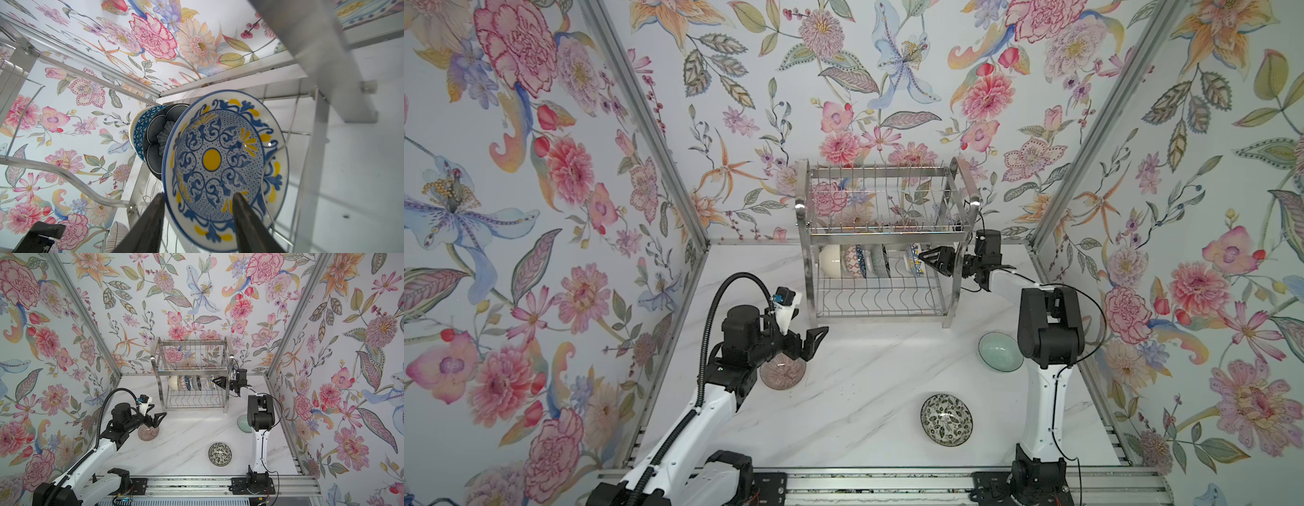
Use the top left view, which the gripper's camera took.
* **approach-axis distance from fingertips to the yellow-centred bowl located at [218, 157]:** 48 mm
* **L/R offset from the fingertips to the yellow-centred bowl located at [218, 157]:** 23 mm right
